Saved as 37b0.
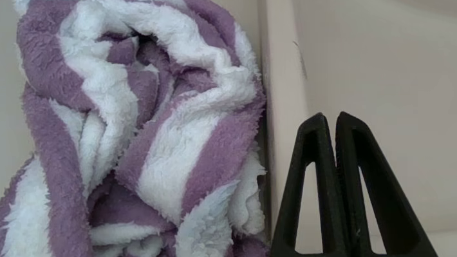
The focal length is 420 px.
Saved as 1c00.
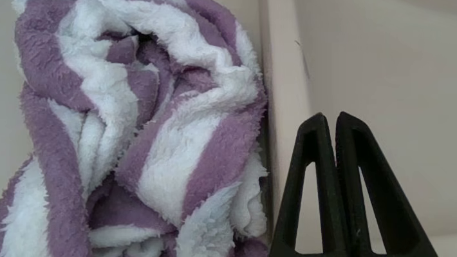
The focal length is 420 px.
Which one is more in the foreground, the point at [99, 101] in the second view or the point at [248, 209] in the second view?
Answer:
The point at [248, 209] in the second view sits closer.
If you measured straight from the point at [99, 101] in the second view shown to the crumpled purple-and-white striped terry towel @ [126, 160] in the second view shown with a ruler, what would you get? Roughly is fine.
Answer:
That's roughly 32 mm.
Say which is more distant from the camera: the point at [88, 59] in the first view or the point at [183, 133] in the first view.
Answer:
The farther one is the point at [88, 59] in the first view.
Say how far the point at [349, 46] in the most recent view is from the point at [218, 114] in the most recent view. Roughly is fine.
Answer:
I get 224 mm.
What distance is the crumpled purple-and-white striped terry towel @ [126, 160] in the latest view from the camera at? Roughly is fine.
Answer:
Approximately 185 mm.
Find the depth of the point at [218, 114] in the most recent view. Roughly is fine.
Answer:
Its depth is about 183 mm.
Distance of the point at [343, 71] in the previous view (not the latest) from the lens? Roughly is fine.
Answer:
It's about 350 mm away.
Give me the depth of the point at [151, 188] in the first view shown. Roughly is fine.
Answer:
Approximately 177 mm.
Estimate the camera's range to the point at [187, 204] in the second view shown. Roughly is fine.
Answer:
Approximately 164 mm.
